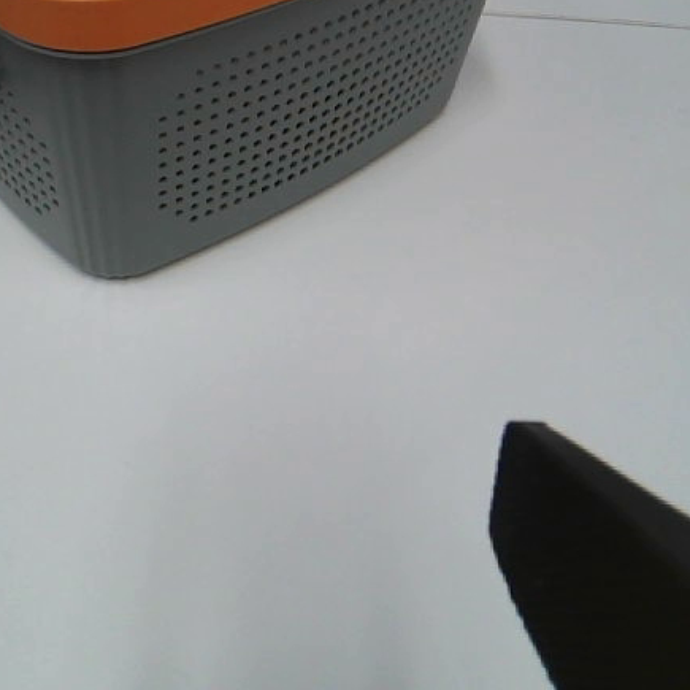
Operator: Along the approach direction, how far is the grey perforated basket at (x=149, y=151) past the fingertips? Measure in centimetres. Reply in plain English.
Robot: That'd be 29.2 centimeters.
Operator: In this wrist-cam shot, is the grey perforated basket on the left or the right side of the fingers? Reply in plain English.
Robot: Left, no doubt.
